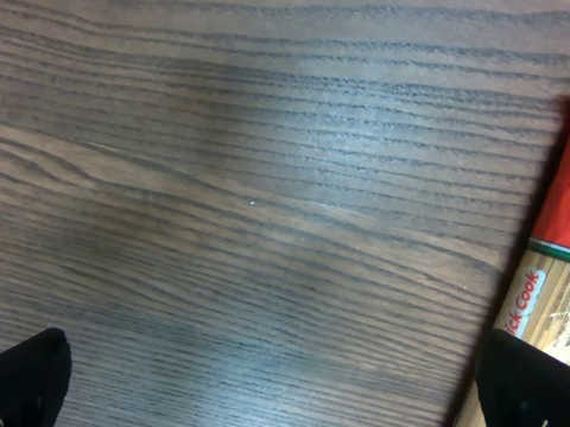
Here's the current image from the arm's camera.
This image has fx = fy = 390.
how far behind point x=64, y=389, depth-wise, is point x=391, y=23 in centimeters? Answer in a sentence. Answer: The difference in camera distance, point x=391, y=23 minus point x=64, y=389, is 8.2 centimeters.
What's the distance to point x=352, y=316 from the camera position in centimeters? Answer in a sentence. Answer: As far as I can tell, point x=352, y=316 is 18.8 centimeters from the camera.
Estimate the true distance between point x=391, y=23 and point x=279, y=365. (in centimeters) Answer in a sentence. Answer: Point x=391, y=23 and point x=279, y=365 sit about 16.7 centimeters from each other.
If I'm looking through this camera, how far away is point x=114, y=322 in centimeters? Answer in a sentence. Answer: Looking through the camera, point x=114, y=322 is about 17.9 centimeters away.
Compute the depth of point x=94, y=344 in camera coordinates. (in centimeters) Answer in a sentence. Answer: The camera is separated from point x=94, y=344 by 18.0 centimeters.
